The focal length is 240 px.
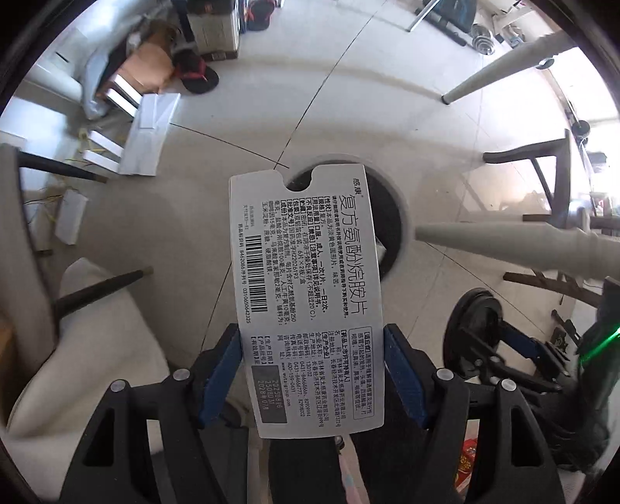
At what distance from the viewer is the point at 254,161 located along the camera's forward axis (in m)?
0.56

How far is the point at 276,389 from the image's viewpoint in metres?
0.11

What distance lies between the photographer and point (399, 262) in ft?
1.25

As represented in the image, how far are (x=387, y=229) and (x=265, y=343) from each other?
0.36m

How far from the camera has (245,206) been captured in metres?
0.12

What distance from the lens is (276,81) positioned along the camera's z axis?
537 millimetres

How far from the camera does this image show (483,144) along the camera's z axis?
2.241ft

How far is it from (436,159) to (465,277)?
423 millimetres

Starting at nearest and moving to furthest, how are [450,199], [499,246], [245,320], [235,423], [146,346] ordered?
[245,320] → [499,246] → [146,346] → [235,423] → [450,199]

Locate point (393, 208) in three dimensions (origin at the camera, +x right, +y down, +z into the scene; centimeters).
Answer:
(14.1, -9.5, 38.5)

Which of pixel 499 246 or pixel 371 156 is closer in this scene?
pixel 499 246

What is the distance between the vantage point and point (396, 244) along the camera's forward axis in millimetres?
394

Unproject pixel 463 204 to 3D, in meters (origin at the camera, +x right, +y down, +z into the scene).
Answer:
(0.526, -0.206, 0.686)

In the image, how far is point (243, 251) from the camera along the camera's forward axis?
4.73 inches

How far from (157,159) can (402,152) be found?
27.72 inches

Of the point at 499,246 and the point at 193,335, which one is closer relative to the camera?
the point at 499,246

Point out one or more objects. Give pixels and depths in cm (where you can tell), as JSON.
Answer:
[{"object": "cushioned chair", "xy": [89, 341]}, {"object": "round white-rimmed trash bin", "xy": [401, 202], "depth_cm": 35.8}, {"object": "lid", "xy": [474, 330]}, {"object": "flattened white medicine box", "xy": [305, 294], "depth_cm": 11.6}]

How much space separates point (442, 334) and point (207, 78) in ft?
3.71
